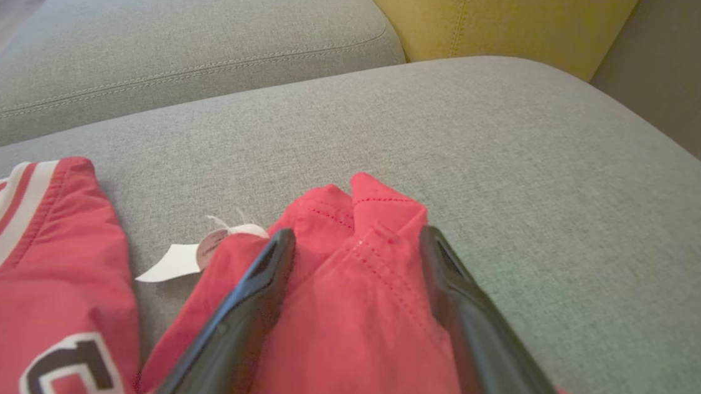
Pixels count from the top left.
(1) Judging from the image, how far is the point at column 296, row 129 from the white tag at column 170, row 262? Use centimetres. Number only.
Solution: 11.6
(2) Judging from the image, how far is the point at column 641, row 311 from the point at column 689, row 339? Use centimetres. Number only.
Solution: 2.1
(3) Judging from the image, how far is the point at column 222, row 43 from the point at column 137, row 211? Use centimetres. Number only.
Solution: 28.6
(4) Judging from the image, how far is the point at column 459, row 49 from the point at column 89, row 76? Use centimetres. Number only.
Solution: 44.4
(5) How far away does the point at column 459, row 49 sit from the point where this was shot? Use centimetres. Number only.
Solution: 40.5
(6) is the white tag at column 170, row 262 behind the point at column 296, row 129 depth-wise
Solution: Nope.
